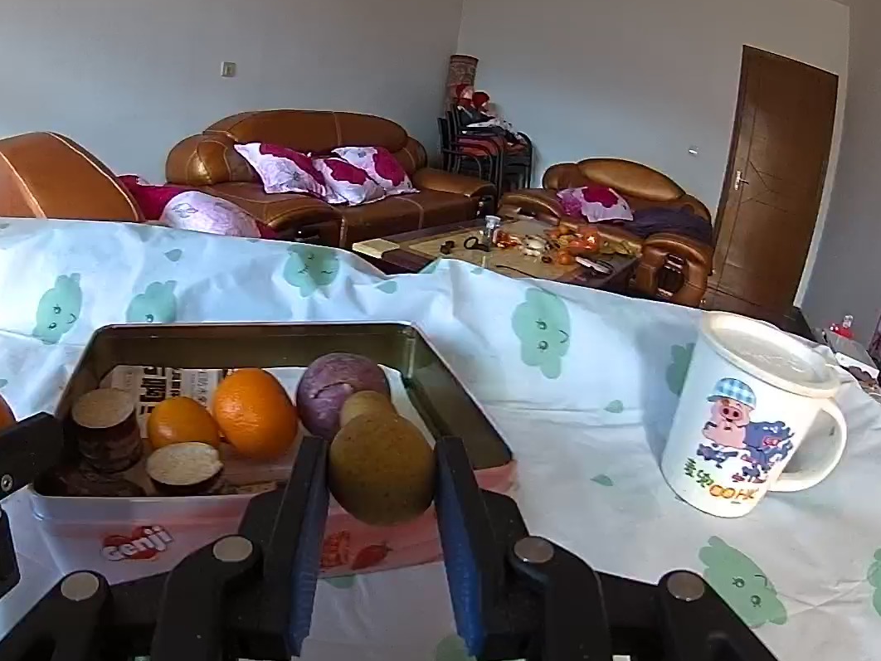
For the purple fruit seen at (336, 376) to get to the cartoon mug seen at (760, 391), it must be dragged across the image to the right.
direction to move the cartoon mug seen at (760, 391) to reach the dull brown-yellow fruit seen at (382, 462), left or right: left
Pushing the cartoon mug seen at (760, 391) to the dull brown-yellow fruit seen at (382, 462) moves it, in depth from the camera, closer
